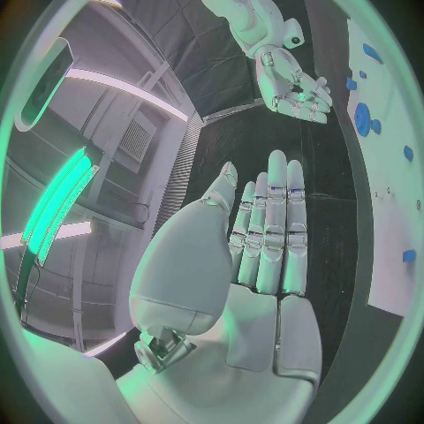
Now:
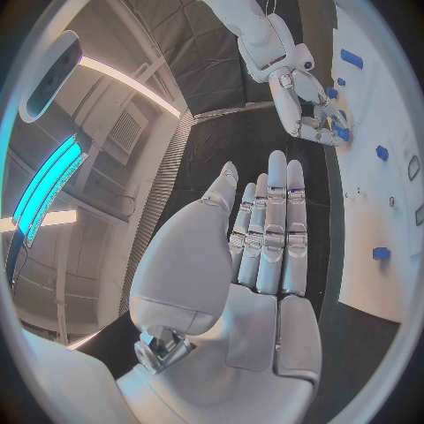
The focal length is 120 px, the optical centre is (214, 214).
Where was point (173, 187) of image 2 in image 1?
[186, 192]
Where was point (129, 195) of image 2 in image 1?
[142, 202]
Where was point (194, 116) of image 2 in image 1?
[203, 118]
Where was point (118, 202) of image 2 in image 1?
[132, 210]
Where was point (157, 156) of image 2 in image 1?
[168, 162]
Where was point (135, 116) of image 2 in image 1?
[143, 124]
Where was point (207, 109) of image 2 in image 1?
[215, 109]
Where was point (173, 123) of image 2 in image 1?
[182, 127]
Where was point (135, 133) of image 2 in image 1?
[145, 141]
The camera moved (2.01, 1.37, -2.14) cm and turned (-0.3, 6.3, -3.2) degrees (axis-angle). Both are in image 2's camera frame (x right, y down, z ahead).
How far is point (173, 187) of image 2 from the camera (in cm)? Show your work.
Match in image 1: (186, 192)
Lens distortion: too large to triangulate
Depth by eye ~ 123.8 cm
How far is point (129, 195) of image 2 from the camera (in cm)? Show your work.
Match in image 1: (142, 202)
Lens distortion: too large to triangulate
Depth by eye ~ 169.1 cm
